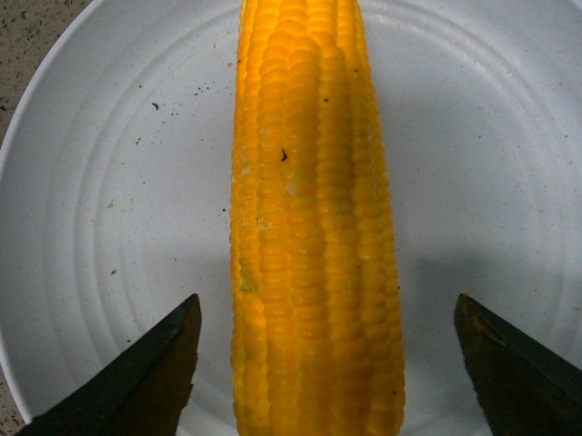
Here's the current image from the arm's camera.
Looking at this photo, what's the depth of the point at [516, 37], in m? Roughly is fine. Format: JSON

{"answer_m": 0.13}

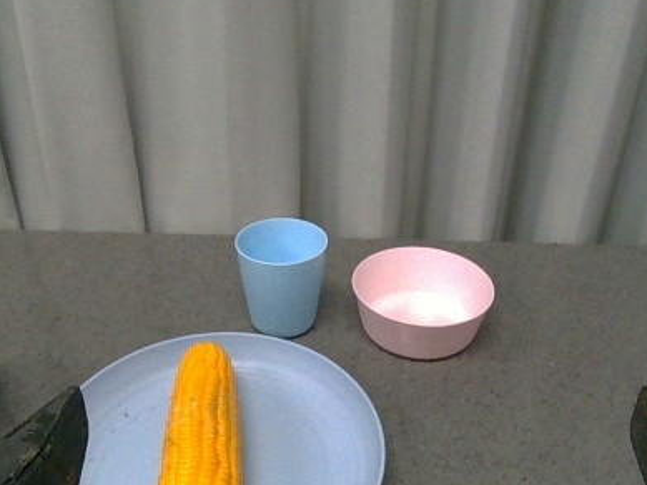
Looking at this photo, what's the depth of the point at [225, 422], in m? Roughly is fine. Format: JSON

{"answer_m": 0.42}

